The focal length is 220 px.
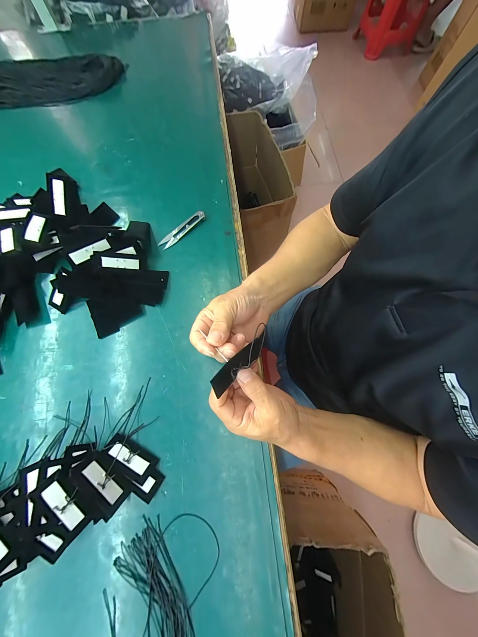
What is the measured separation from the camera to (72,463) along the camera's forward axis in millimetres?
281

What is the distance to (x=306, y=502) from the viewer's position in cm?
70.1

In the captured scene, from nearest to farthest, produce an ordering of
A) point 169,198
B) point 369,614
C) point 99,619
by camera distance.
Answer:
1. point 99,619
2. point 169,198
3. point 369,614

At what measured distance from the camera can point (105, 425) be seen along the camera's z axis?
32.2 centimetres

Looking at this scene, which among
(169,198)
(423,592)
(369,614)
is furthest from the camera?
(423,592)

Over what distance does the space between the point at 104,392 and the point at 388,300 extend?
402 mm

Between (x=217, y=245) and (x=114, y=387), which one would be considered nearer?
(x=114, y=387)

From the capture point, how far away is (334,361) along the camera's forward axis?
1.185ft

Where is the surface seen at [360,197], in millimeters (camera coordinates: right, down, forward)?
(160, -159, 289)

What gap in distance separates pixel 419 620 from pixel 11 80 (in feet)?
7.30

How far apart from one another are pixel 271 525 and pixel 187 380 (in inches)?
8.62

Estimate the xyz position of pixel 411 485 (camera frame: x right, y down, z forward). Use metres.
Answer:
(0.212, 0.205, 0.270)

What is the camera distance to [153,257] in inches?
15.84

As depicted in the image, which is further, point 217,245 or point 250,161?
point 250,161

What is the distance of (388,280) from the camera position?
0.766 ft

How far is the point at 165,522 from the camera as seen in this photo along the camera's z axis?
0.953ft

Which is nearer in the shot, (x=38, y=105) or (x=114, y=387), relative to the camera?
(x=114, y=387)

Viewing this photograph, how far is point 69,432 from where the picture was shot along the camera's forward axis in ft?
1.05

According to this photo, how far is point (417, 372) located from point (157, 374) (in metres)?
0.33

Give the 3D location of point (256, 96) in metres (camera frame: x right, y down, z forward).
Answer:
(0.088, -1.123, 1.110)

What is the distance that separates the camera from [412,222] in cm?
20.8

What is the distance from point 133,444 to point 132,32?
1.04 meters

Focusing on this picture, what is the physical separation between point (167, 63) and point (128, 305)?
64.6cm
